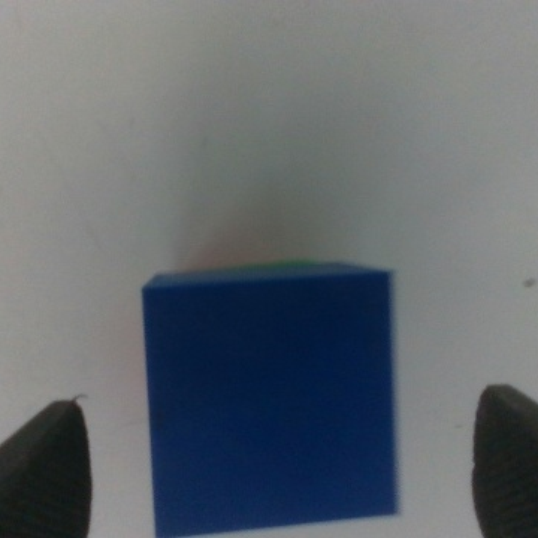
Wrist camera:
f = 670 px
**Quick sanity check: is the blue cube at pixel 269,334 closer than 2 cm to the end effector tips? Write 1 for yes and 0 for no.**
0

